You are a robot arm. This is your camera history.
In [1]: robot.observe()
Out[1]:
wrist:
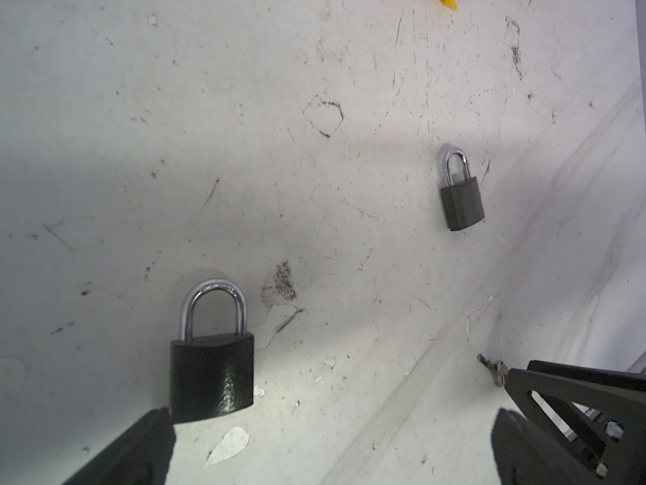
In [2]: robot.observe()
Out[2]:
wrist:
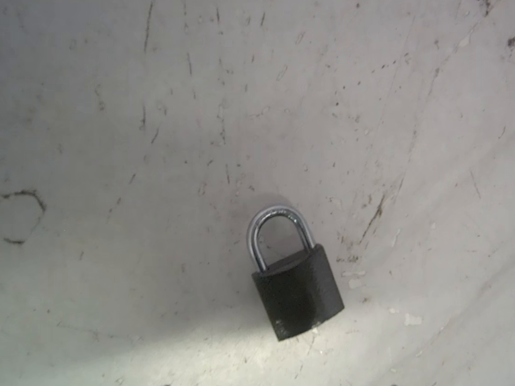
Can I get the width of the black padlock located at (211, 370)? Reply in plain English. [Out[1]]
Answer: Around 3.2 centimeters across.
